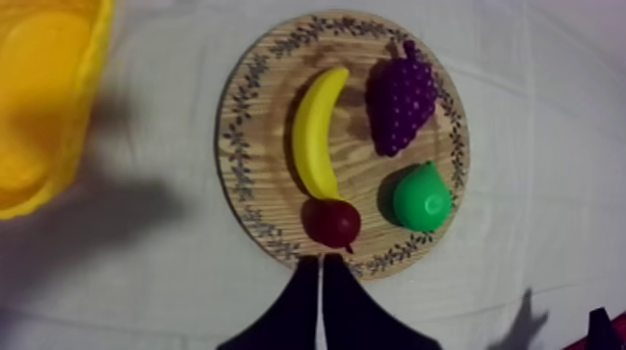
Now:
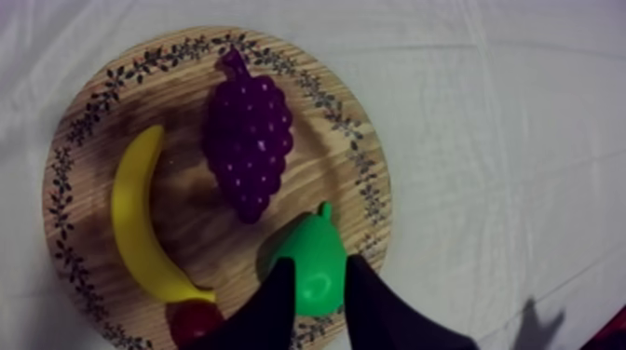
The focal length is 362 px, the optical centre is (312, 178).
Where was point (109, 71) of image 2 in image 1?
[315, 17]
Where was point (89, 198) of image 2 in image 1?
[270, 100]
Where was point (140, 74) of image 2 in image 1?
[336, 30]
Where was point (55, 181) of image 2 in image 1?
[246, 76]
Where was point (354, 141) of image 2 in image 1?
[455, 127]
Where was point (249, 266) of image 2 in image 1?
[373, 190]
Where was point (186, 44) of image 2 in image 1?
[371, 24]
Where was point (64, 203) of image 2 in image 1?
[249, 96]
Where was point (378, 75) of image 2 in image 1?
[471, 93]
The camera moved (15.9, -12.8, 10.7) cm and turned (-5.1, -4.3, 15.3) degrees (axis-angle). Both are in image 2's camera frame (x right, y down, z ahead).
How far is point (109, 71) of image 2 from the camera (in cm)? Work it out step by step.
Match in image 1: (315, 17)
Lens distortion: too large to triangulate
Depth by eye ≈ 27.9 cm
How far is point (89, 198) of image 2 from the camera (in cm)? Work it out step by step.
Match in image 1: (270, 100)
Lens distortion: too large to triangulate
Depth by eye ≈ 27.9 cm
